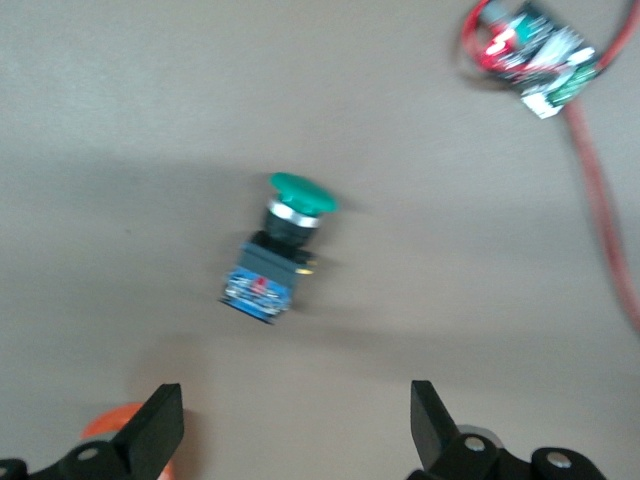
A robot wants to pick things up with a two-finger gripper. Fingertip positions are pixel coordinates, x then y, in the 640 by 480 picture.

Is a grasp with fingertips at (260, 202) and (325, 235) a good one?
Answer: Yes

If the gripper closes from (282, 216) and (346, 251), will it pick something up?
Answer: No

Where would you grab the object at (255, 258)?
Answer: [[237, 226], [329, 267]]

